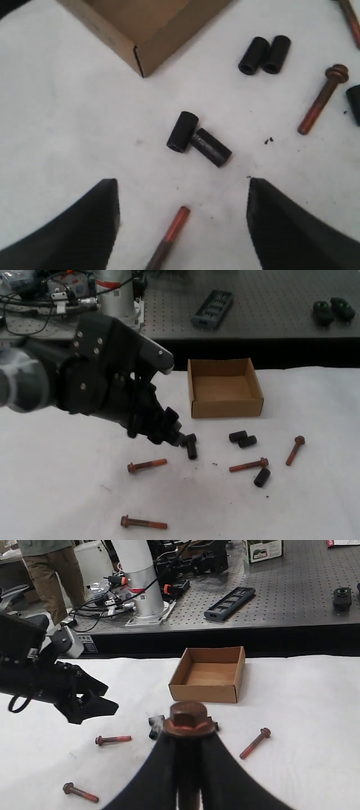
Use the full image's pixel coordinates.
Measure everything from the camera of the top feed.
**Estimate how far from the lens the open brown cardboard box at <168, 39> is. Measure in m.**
Looks like 0.268 meters.

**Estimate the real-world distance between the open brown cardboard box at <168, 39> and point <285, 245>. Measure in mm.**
Looks like 224 millimeters.

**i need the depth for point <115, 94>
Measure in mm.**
That's 280 millimeters.

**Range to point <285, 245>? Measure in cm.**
8.2 centimeters.

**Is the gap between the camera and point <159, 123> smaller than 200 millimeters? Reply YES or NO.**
NO

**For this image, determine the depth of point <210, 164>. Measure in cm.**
Depth: 24.6 centimeters.

